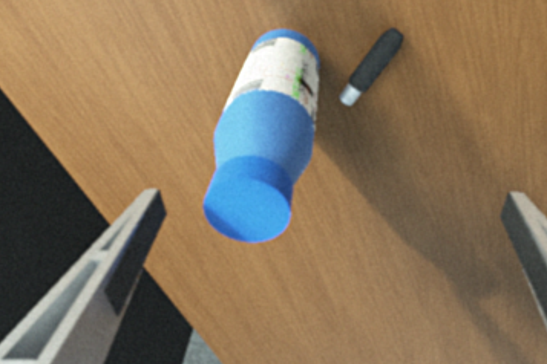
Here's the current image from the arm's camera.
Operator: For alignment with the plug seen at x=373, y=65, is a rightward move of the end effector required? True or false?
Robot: True
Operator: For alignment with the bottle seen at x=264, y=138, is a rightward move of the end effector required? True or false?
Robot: False
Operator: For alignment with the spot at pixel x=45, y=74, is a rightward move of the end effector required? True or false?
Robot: False
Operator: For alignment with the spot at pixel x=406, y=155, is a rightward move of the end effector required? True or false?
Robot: True
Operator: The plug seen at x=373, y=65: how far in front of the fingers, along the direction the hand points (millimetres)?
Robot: 124 millimetres
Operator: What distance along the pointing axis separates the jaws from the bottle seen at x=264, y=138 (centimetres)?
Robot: 3.1 centimetres
